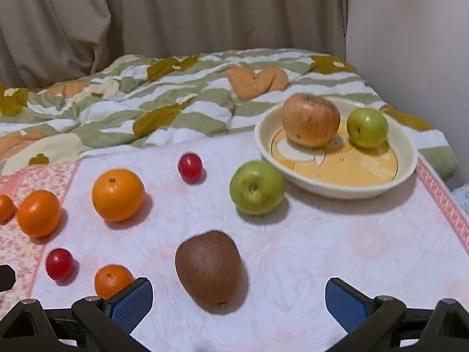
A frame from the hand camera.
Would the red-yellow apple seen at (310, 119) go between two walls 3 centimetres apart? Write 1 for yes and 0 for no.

0

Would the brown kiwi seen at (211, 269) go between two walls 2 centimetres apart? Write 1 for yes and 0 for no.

0

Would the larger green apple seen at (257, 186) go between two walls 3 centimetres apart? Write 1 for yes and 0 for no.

0

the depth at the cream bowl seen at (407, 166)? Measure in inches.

11.6 inches.

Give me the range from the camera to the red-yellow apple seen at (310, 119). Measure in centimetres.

31.7 centimetres.

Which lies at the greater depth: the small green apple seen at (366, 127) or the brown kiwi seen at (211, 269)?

The small green apple.

